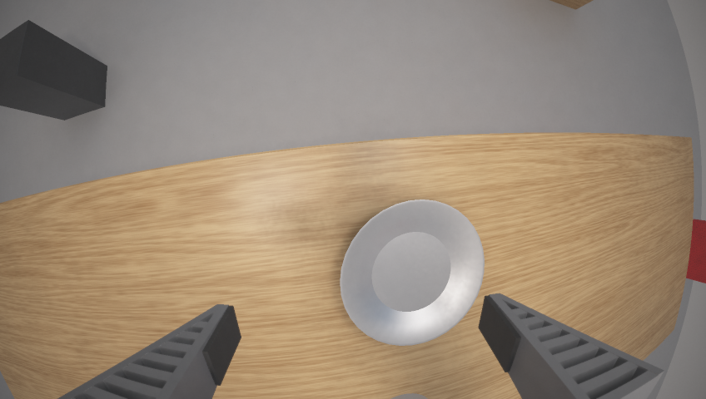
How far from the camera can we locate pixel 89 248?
278 mm

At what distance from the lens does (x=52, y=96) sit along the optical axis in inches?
28.38

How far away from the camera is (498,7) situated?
1.326 m

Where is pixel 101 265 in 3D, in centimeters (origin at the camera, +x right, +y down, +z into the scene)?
(-31.5, 8.3, 28.3)

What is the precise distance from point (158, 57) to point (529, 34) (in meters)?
1.954

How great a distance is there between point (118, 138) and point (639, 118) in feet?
11.242

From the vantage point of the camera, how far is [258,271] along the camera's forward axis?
316 mm

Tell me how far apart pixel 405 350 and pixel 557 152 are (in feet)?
1.148

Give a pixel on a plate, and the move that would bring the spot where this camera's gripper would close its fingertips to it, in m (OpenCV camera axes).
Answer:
[412, 273], offset (0.066, 0.046, 0.248)

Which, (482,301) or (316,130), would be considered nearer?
(482,301)

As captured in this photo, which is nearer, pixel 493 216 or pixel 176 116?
pixel 493 216

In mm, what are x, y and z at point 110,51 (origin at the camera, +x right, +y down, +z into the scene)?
(-1199, -734, 1030)

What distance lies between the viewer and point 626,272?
0.425m

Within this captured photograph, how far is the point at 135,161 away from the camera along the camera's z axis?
110.5 cm

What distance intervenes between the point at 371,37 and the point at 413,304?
1.236m

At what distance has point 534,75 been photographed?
1.384m

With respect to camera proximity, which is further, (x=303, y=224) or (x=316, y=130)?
(x=316, y=130)

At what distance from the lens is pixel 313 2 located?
46.46 inches
